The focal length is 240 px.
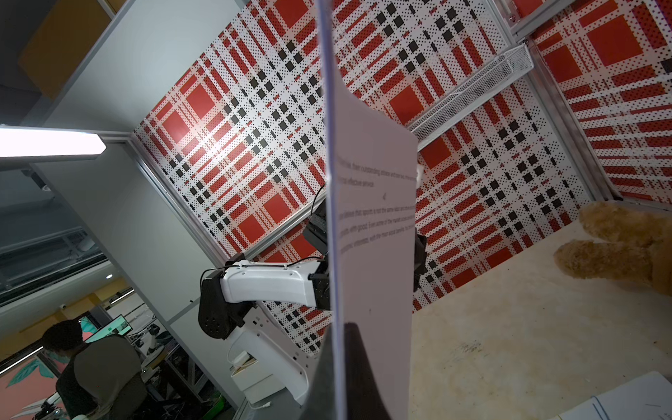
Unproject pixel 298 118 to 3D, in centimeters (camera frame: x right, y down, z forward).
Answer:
(-10.7, -24.7, 69.9)

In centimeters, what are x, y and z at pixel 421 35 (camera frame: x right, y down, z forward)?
(22.2, -42.4, 61.7)

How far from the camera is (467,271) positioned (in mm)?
735

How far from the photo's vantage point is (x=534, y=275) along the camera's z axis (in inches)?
21.88

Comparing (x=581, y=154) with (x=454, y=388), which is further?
(x=581, y=154)

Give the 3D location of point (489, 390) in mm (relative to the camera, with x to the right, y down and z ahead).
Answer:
(274, 299, 428)

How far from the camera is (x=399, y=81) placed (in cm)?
64.6

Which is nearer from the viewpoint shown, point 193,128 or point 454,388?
point 454,388

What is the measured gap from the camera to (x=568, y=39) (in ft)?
1.577

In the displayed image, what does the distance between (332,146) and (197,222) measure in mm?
878

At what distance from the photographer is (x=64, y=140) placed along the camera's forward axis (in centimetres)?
57.4

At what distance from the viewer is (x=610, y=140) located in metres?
0.534

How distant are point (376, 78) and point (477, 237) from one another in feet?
1.698

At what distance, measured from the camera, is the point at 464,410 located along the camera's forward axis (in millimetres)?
430

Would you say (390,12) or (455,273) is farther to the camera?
(455,273)

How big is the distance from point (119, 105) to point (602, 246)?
1.226 m

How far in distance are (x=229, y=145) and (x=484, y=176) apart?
2.467 ft

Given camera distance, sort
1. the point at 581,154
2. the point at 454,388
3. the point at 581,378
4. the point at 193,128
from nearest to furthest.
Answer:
the point at 581,378, the point at 454,388, the point at 581,154, the point at 193,128

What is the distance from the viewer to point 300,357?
1.625 ft

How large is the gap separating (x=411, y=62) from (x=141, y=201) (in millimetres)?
948

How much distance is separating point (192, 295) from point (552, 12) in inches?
49.27

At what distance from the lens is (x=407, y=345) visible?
0.135 metres

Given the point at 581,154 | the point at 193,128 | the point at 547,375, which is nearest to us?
the point at 547,375
